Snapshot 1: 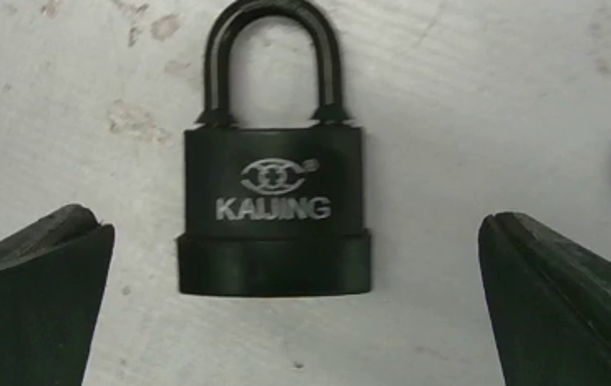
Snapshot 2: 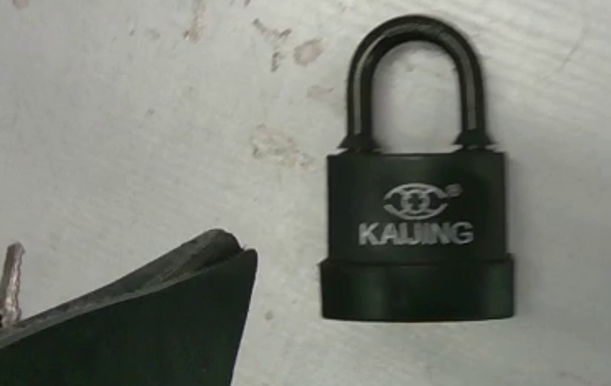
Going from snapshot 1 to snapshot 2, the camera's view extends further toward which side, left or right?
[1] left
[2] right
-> [1]
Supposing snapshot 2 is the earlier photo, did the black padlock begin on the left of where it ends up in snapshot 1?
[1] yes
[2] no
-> [2]
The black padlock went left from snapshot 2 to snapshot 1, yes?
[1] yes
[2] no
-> [1]
